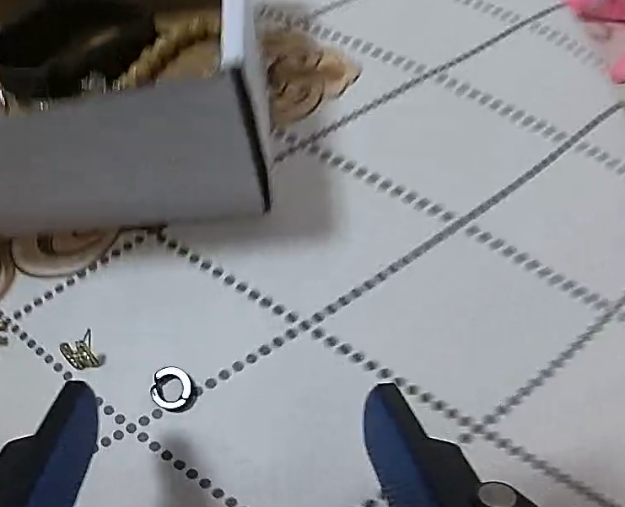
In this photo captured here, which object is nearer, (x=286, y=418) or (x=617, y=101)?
(x=286, y=418)

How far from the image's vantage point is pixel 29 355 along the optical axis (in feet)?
0.513

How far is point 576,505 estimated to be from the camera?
0.132 m

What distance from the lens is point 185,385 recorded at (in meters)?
0.152

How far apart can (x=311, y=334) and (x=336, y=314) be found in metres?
0.010

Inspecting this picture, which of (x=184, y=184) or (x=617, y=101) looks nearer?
(x=184, y=184)

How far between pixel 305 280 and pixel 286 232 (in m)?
0.018

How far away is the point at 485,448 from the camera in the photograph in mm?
142

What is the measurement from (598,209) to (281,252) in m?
0.117

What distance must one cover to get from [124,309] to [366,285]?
0.079m

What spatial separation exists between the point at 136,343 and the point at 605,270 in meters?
0.161

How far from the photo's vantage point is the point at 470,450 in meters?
0.142

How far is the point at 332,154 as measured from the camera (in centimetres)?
18.4

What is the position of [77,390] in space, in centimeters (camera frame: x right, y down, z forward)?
(-5.1, 3.0, 10.3)

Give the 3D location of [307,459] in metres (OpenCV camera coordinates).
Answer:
(0.000, 0.059, 0.143)

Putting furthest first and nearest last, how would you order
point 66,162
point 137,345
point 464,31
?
point 464,31 > point 137,345 > point 66,162

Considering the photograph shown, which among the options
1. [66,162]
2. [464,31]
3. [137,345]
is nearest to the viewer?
[66,162]

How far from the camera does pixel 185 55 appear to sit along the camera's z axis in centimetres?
20.5

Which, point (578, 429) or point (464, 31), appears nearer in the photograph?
point (578, 429)

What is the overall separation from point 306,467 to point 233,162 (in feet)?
0.296

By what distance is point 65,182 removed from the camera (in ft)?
0.471

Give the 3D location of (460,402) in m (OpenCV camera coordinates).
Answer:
(0.045, 0.044, 0.147)

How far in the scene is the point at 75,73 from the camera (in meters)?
0.183
